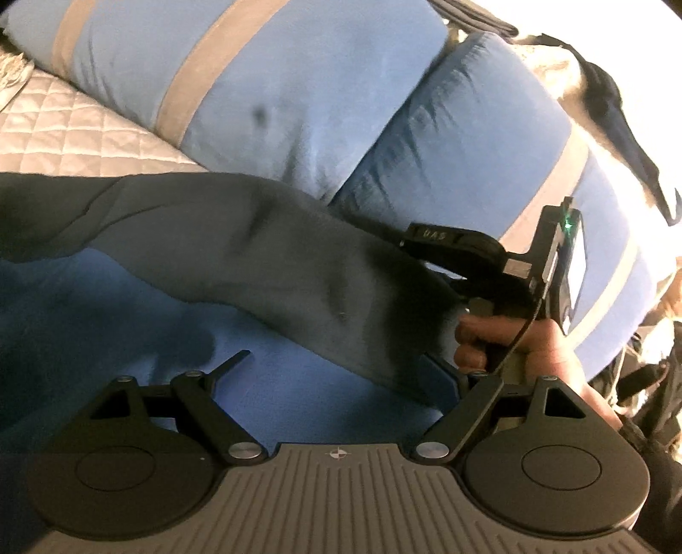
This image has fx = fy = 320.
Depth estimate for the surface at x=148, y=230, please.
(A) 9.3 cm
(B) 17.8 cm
(B)
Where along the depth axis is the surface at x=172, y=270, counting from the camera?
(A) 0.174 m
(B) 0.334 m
(A)
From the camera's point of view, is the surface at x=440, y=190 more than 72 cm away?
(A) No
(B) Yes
(A)
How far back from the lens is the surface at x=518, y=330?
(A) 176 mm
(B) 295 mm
(A)
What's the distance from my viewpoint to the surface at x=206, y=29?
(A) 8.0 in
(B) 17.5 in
(A)
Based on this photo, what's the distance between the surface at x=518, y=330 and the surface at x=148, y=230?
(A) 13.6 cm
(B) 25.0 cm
(B)
